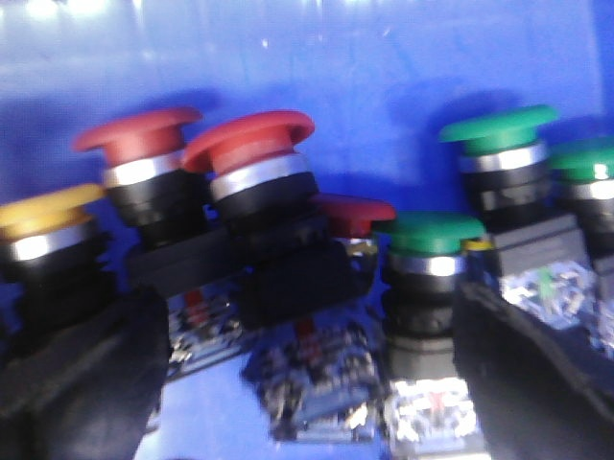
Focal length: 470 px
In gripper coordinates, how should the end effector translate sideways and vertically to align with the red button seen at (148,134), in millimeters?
43 millimeters to the left, 46 millimeters up
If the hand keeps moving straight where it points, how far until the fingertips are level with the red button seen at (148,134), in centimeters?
3.1 centimeters
